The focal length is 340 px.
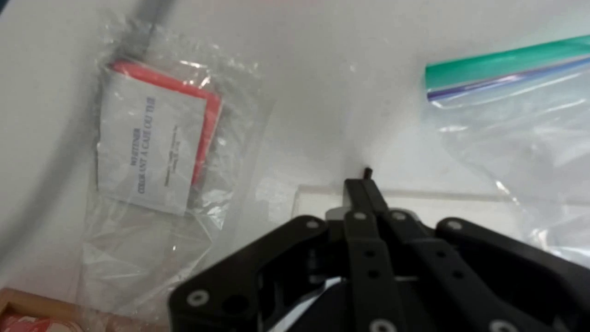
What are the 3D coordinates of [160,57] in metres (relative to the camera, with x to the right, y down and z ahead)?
(-0.056, -0.045, 0.139)

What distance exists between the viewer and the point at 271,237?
111 mm

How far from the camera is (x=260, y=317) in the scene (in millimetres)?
90

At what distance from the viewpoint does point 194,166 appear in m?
0.156

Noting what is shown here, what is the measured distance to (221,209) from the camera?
0.551 ft

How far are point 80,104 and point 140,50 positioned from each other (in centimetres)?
3.8

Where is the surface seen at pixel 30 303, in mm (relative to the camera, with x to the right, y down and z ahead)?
(-154, 79, 195)

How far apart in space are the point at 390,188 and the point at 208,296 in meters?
0.122

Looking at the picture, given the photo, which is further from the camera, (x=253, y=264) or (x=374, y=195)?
(x=374, y=195)

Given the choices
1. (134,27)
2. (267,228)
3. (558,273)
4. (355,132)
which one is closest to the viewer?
(558,273)

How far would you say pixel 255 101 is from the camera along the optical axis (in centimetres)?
15.0

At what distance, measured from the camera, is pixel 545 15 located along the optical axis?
0.469 ft

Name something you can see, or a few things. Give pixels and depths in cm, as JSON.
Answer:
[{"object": "thin black straw", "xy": [367, 172], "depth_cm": 17.5}]

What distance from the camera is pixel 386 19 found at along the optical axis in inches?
5.49

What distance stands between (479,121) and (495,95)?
14 millimetres

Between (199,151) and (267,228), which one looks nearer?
(199,151)

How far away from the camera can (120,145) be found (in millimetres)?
150

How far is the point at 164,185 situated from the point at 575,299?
0.155 m
